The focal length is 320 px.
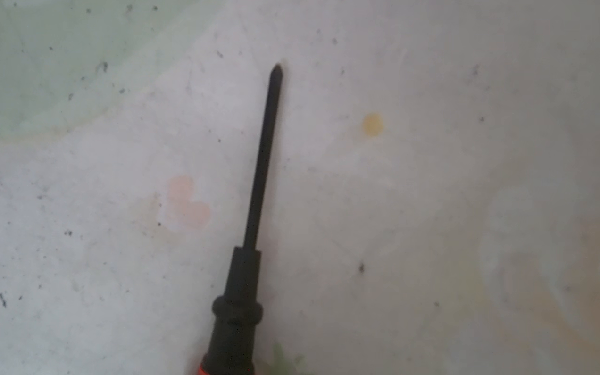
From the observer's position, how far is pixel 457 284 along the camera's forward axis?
100 mm

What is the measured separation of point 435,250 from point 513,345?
3.3 cm

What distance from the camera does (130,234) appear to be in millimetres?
93

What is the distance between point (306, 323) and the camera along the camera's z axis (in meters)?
0.096

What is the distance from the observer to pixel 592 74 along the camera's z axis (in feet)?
0.347

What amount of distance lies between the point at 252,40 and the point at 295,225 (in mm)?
54

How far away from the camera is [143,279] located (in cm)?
9.3

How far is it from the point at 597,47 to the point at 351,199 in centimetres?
7.3

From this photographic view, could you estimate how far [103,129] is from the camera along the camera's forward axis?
0.313ft

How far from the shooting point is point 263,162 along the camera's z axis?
0.316 feet

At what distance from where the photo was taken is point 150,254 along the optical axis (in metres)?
0.093

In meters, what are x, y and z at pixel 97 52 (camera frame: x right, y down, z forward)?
(-0.066, -0.041, 0.097)

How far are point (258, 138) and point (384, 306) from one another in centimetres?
6.0

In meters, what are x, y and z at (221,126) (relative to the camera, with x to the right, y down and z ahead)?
(-0.025, -0.017, 0.098)

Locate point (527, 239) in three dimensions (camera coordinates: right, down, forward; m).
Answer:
(0.062, 0.014, 0.102)

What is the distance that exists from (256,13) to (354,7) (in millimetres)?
29

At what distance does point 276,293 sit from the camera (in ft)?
0.315

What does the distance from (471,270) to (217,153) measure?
8.1 centimetres
